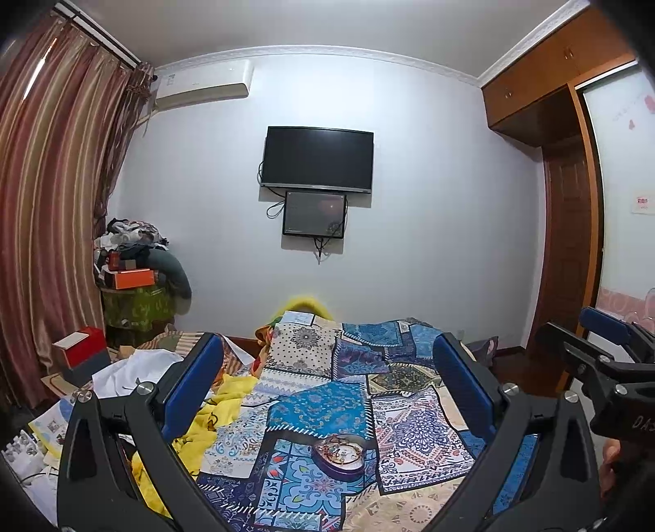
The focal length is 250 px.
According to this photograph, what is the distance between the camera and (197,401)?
0.285ft

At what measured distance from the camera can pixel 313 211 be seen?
62.46 inches

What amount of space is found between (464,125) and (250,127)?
1699 mm

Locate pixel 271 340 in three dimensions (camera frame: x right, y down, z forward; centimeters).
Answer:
(-20.3, 27.1, 84.8)

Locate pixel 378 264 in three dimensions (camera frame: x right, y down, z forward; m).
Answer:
(0.347, 0.008, 1.717)

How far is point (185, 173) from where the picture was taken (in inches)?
62.90

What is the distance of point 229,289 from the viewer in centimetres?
169.8

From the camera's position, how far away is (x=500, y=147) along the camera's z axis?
165.0 cm

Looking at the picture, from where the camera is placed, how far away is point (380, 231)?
1692mm

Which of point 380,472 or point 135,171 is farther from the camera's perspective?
point 135,171

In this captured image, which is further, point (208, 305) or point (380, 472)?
point (208, 305)

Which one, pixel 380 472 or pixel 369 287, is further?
pixel 369 287

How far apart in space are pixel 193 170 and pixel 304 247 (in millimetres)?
1037

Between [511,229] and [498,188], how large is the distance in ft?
1.22

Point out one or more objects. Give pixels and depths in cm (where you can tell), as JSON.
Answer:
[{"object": "yellow cloth", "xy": [221, 405], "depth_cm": 52.0}, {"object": "red box", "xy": [80, 348]}, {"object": "bed", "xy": [414, 508]}, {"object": "striped curtain", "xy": [45, 228]}]

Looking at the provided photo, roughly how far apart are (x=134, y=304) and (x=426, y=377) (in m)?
1.60

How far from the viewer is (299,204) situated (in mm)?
1579

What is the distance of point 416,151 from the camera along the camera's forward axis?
1.64 metres
